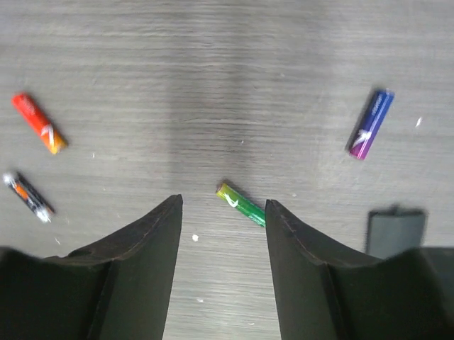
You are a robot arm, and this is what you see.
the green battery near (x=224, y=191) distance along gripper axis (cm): 3.0
